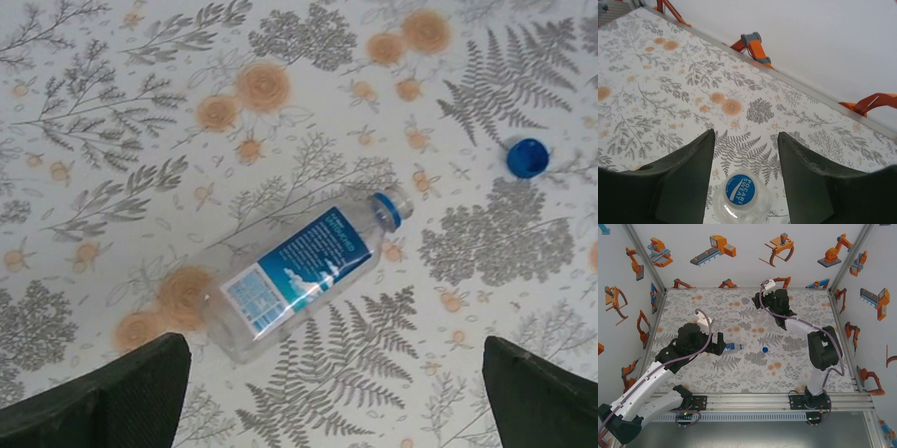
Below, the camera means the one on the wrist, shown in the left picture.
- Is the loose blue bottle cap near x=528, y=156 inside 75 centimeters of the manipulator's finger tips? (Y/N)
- Y
